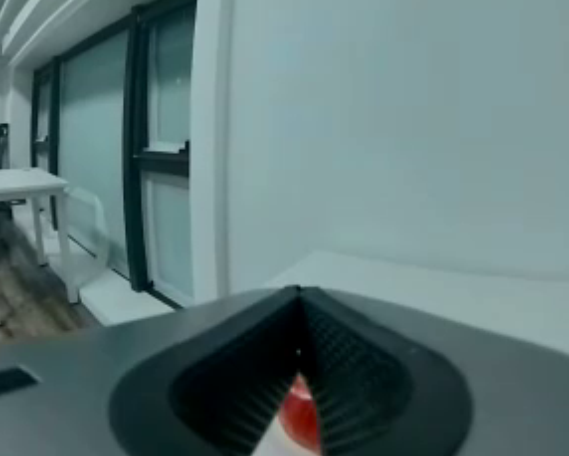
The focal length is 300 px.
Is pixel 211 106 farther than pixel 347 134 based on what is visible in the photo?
Yes

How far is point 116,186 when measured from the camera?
1.884 metres

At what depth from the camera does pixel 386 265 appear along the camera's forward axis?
2.014 ft

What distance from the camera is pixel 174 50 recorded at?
1331 mm

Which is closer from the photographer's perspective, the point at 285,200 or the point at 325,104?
the point at 325,104

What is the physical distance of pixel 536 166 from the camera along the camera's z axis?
43.1cm

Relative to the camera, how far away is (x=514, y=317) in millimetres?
393

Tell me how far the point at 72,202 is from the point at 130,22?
1.785 metres

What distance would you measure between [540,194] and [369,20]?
0.492m

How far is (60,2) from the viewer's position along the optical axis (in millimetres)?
1489

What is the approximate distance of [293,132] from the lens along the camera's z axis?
2.302 feet

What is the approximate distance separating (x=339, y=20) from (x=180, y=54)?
1.087 m

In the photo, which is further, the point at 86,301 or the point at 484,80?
the point at 86,301

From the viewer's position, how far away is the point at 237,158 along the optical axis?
829 mm

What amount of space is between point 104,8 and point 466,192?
6.646ft

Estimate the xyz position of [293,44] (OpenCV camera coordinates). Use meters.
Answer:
(0.018, -0.442, 0.636)

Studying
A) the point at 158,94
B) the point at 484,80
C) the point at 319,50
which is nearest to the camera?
the point at 484,80

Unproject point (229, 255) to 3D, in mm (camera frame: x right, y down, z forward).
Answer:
(-167, 88, 943)

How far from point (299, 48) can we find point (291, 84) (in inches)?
3.61

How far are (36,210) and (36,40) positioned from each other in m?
1.484

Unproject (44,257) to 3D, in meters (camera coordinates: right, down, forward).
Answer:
(-1.884, 0.342, 2.119)

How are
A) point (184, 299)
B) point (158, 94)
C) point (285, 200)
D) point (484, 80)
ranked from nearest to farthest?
point (484, 80), point (285, 200), point (158, 94), point (184, 299)

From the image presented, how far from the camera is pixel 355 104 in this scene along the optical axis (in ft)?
1.944
